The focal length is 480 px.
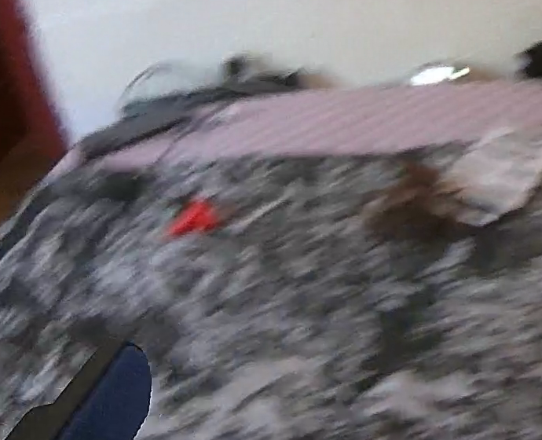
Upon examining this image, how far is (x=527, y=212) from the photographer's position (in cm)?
45.7

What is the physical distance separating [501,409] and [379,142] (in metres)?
0.336

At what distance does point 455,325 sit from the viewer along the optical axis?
0.392m

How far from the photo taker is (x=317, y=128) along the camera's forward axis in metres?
0.631

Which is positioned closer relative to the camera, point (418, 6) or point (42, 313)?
point (42, 313)

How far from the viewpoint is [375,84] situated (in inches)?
30.09

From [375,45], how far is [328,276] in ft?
1.366

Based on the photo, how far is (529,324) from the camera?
1.219 ft

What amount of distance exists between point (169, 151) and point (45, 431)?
624 mm

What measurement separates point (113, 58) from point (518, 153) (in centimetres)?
68.6

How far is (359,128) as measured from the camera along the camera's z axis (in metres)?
0.610

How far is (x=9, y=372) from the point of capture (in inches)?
17.71

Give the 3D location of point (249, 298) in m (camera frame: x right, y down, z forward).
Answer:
(-0.020, 0.069, 0.467)

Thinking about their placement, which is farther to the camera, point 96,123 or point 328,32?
point 96,123

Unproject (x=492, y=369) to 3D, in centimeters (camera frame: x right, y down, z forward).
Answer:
(15.5, 11.2, 35.3)

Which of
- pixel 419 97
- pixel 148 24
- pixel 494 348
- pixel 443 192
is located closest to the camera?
pixel 494 348

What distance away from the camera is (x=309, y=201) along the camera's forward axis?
21.61 inches

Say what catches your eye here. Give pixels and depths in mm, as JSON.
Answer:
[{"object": "grey-and-black mottled blanket", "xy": [319, 380], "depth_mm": 388}, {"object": "pink striped sheet", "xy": [398, 114], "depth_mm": 613}, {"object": "crumpled silvery packet", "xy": [504, 174], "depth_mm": 476}]
